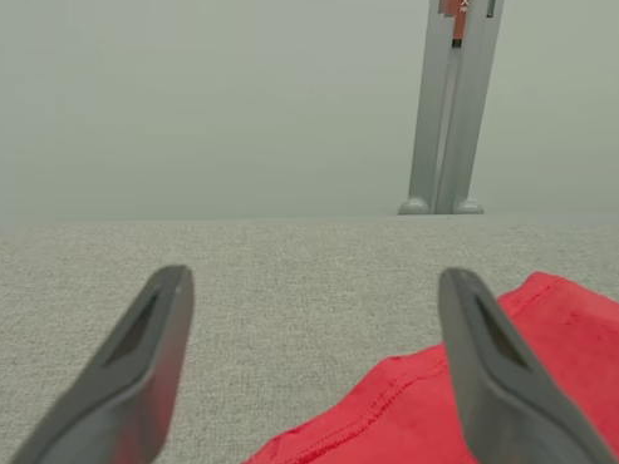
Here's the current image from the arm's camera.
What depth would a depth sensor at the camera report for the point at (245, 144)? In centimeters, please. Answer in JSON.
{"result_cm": 74.1}
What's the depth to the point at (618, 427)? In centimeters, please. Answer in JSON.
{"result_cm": 25.3}
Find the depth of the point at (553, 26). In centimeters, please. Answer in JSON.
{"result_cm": 69.6}
